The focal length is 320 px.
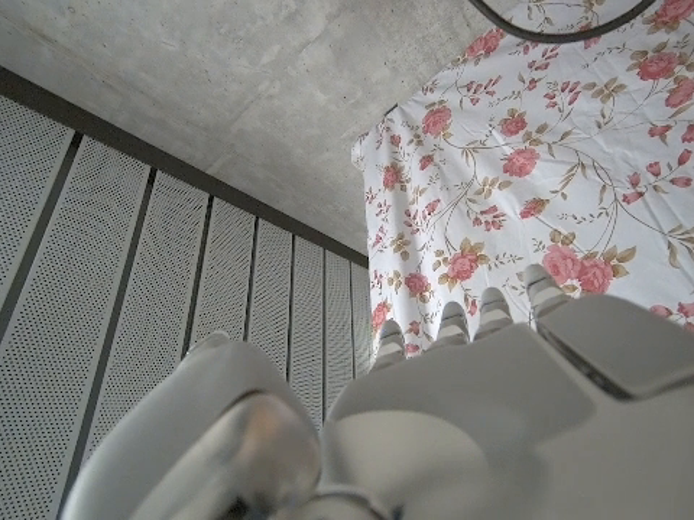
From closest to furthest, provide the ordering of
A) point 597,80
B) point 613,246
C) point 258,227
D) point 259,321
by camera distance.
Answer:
1. point 613,246
2. point 597,80
3. point 259,321
4. point 258,227

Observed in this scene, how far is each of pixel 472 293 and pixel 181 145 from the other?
1.161 meters

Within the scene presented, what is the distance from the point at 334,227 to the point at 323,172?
36.2cm

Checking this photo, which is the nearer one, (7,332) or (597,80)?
(597,80)

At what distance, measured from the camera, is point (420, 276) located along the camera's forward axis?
64.8 centimetres

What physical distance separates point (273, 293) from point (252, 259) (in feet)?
0.519

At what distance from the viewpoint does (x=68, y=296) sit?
97.8cm

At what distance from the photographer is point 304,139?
3.972 ft

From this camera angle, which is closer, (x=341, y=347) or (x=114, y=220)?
(x=114, y=220)

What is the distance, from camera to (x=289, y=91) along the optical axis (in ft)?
3.467

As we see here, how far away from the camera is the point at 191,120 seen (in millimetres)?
1160

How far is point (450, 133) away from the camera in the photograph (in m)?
0.729

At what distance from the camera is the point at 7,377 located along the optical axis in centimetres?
85.8

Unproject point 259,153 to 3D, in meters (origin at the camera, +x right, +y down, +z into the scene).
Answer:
(-0.319, -0.367, 1.271)

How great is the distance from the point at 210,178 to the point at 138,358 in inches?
26.57

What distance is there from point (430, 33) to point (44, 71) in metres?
1.108

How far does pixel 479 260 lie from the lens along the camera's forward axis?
21.72 inches

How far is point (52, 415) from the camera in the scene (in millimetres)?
882

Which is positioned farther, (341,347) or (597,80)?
(341,347)

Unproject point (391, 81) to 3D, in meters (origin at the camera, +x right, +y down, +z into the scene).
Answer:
(0.145, -0.516, 1.013)

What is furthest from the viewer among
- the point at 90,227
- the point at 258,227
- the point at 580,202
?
the point at 258,227

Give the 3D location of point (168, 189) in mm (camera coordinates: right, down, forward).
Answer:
(-630, -230, 1252)

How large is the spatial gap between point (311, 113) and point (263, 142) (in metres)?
0.220
